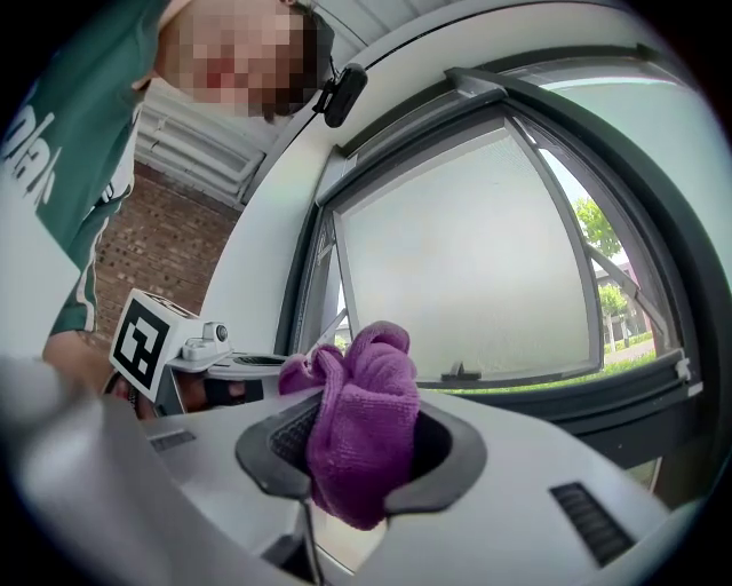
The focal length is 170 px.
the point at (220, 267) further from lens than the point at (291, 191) No
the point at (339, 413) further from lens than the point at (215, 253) No
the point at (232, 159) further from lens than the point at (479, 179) Yes
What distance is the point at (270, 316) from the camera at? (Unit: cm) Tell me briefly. About 52 cm from the camera.
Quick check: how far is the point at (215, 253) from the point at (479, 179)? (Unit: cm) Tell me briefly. 181 cm or so.
